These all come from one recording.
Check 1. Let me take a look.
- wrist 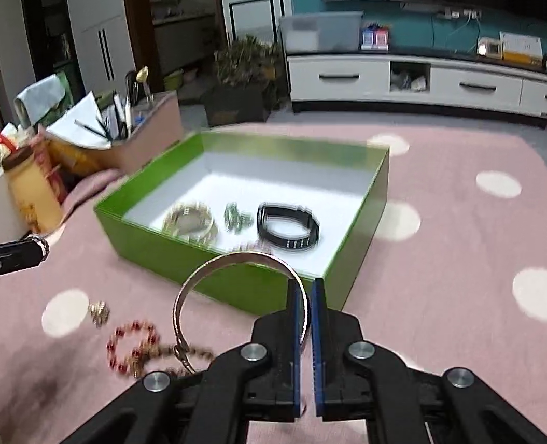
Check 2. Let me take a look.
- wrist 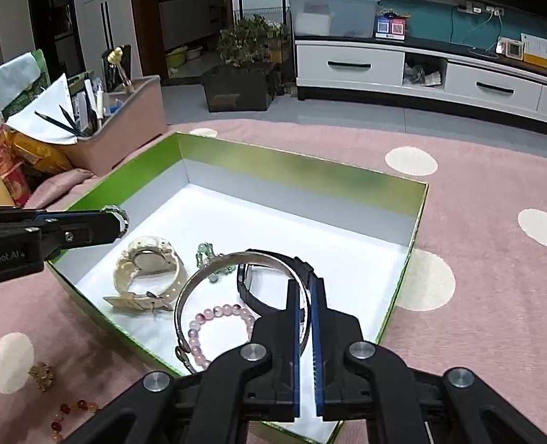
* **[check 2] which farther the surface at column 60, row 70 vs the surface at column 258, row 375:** the surface at column 60, row 70
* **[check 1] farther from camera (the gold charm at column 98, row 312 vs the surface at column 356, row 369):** the gold charm at column 98, row 312
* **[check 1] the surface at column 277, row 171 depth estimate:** 426 mm
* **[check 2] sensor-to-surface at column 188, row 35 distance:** 2935 mm
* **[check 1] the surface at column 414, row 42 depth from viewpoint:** 1682 mm
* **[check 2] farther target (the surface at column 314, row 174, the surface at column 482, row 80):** the surface at column 482, row 80
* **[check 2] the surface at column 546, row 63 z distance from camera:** 1231 mm
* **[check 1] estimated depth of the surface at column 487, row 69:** 1357 mm
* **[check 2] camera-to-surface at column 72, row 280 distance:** 269 mm
